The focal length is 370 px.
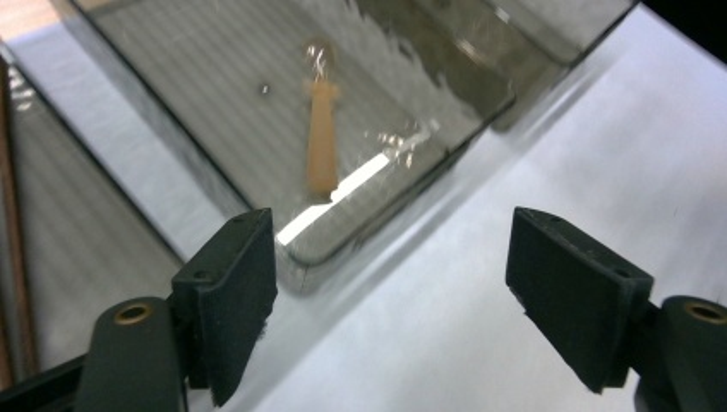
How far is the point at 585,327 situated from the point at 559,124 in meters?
0.278

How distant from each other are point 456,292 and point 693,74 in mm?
359

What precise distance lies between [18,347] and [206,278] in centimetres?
18.1

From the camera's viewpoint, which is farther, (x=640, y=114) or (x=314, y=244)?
(x=640, y=114)

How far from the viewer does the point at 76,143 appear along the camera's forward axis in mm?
219

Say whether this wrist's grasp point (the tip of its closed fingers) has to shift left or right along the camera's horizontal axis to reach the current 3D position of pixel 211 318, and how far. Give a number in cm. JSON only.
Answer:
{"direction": "left", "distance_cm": 3.6}

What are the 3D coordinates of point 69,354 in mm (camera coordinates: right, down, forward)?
(-142, 72, 178)

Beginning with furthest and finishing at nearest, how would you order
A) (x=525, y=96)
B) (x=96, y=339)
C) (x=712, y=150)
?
(x=712, y=150) > (x=525, y=96) > (x=96, y=339)

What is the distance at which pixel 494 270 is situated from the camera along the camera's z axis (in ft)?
0.799

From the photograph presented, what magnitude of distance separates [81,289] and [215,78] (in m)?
0.153

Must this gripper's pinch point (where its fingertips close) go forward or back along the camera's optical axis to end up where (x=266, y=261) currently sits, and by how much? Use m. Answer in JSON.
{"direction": "back", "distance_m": 0.023}

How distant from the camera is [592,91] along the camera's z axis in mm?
332

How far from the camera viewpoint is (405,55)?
24.7 cm

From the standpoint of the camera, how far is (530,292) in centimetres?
9.1

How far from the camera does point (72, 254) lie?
0.642ft

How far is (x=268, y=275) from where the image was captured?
0.091 metres

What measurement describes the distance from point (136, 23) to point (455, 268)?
0.279m

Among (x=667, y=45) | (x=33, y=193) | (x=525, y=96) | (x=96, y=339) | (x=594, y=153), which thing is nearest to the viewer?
(x=96, y=339)

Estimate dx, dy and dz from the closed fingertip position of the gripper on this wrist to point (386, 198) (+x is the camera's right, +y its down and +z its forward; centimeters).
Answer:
(0.6, -1.3, 13.3)

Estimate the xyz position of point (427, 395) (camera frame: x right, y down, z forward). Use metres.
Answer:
(0.036, 0.105, 0.206)

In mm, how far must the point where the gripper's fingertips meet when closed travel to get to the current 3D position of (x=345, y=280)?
116

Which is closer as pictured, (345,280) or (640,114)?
(345,280)

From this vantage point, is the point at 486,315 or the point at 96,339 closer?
the point at 96,339

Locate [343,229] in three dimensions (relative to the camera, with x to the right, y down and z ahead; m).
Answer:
(-0.012, 0.014, 0.232)

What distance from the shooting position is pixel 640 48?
372 mm

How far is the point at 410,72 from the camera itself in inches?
9.96

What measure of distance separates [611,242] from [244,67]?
0.968 feet
